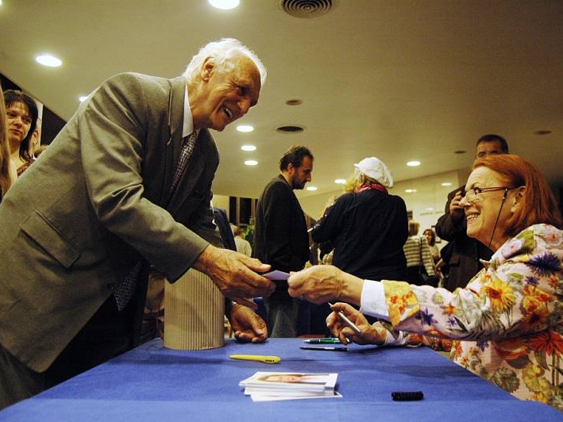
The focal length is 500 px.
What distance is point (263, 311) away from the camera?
3.48m

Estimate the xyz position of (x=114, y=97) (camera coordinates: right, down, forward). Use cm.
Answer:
(-49, -33, 149)

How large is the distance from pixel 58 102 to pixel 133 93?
5079 millimetres

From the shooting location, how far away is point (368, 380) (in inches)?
43.7

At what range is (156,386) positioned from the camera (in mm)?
1040

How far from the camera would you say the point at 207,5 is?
382 centimetres

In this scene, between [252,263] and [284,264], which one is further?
[284,264]

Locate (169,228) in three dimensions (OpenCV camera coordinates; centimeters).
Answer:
(-29, 5, 132)

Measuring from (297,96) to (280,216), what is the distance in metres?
2.69

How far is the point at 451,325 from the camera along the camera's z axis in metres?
1.22

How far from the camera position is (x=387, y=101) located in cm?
586

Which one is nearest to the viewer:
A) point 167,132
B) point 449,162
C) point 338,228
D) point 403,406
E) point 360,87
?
point 403,406

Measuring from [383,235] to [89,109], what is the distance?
215 cm

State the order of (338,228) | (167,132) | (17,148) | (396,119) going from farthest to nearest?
(396,119) > (338,228) > (17,148) > (167,132)

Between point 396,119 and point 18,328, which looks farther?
point 396,119

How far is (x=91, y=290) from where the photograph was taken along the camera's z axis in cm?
139

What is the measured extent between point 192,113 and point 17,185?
0.58 m

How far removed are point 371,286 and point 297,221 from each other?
218cm

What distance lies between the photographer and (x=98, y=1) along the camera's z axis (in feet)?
12.2

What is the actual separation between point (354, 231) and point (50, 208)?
7.07ft

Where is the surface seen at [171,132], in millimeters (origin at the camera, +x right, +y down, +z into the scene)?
(-343, -245, 1585)

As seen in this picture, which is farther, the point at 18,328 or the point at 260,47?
the point at 260,47

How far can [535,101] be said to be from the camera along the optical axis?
5.89 meters
